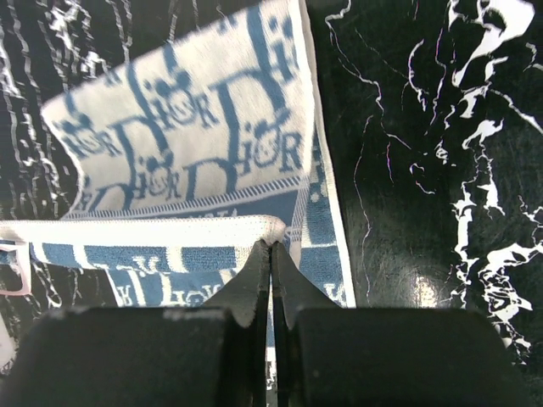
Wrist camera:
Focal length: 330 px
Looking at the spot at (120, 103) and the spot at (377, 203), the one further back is the spot at (120, 103).
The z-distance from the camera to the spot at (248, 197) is 24.4 cm.
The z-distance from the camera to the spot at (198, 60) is 24.4 cm.
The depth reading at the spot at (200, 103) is 25.2 cm.
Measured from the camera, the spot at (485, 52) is 18.5 cm away.
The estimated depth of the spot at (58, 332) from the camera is 3.3 cm.
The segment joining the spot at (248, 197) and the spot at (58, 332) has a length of 21.3 cm.
